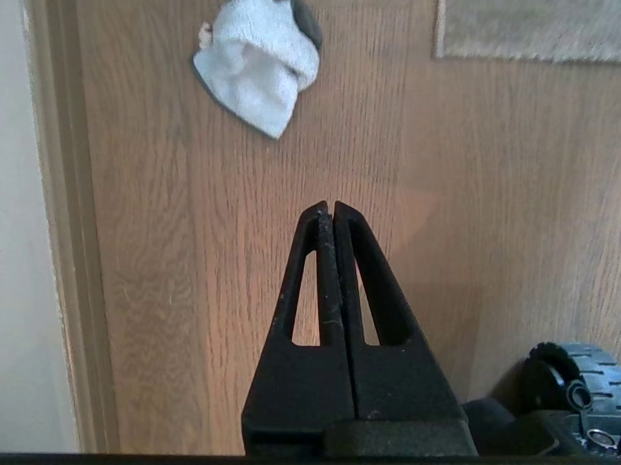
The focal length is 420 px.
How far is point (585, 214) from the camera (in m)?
0.520
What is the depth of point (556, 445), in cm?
35.4
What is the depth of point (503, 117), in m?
0.490
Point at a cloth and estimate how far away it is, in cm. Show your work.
Position in the image: (258, 62)
Edges: (211, 27), (308, 86)
Size in the image = √((308 − 211)² + (86 − 27)²) = 114 px
Actual size ≈ 11.6 cm
Depth = focal length × actual size / size in the image = 420 × 11.6 / 114 = 42.7 cm
